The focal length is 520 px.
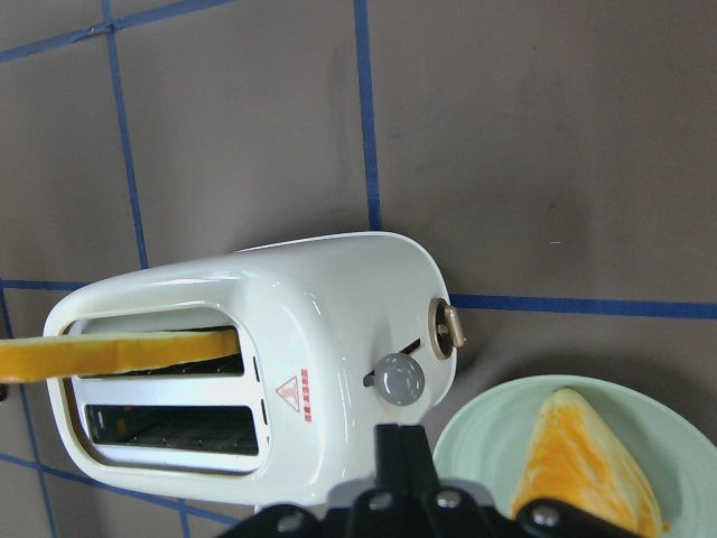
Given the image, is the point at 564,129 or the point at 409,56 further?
the point at 409,56

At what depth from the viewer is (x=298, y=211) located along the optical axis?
1.360ft

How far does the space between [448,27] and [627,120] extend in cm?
12.7

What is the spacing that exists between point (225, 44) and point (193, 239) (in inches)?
6.61

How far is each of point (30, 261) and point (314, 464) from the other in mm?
489

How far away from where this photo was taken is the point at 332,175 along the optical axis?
39.6cm

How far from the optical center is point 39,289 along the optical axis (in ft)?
1.890

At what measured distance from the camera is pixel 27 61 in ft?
1.665

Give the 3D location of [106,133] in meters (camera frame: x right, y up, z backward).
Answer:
(-0.241, 0.123, -0.483)

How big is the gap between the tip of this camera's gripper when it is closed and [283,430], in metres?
0.104

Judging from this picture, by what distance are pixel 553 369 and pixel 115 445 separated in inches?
11.36

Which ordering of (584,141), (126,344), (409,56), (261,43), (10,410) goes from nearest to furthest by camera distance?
1. (126,344)
2. (584,141)
3. (409,56)
4. (261,43)
5. (10,410)

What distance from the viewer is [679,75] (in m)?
0.292

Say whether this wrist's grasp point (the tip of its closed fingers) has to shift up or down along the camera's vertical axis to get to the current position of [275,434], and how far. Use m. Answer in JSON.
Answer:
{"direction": "down", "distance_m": 0.022}

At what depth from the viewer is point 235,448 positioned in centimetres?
27.8

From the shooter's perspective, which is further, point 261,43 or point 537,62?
point 261,43

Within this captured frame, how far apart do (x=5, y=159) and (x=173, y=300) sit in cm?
42.4

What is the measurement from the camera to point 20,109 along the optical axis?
52.6 centimetres

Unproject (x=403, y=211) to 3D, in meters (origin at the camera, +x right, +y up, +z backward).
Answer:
(0.028, 0.040, -0.378)

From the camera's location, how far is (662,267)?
31.6cm

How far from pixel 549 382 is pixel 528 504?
250 mm

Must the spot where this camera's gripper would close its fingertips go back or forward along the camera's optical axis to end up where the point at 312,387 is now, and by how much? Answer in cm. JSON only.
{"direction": "forward", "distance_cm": 7.7}

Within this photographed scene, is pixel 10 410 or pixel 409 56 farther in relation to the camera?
pixel 10 410

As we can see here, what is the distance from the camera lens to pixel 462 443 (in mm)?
384

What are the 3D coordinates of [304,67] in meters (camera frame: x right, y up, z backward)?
(-0.046, 0.148, -0.387)

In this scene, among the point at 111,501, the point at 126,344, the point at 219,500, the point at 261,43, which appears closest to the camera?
the point at 126,344

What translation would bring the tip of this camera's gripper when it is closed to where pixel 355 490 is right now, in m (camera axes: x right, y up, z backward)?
(-0.015, -0.048, -0.088)
